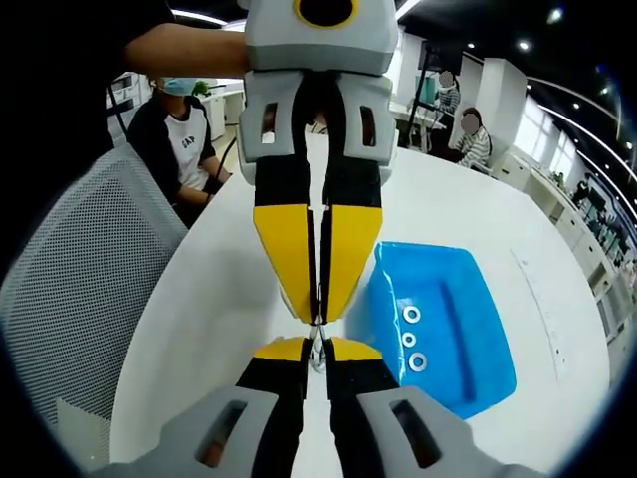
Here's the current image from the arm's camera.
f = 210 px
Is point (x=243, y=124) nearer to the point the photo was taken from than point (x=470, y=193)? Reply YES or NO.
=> YES
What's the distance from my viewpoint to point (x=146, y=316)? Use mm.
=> 157 millimetres
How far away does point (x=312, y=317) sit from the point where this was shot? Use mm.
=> 79 millimetres
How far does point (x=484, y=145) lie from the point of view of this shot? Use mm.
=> 1362 millimetres
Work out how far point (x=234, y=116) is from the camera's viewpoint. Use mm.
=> 3171 millimetres
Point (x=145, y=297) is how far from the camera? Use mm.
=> 191 millimetres
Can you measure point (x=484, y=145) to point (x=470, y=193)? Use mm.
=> 1648 millimetres
